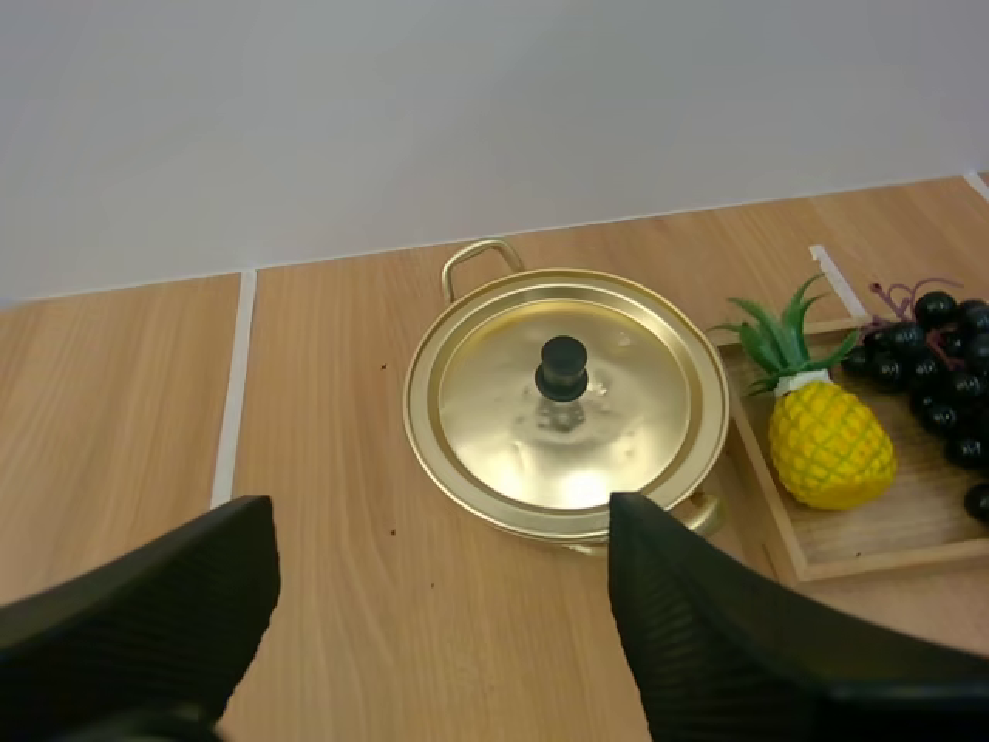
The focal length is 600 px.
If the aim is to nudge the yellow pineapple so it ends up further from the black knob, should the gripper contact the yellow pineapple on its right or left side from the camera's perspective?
left
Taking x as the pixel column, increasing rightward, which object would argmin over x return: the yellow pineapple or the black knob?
the black knob
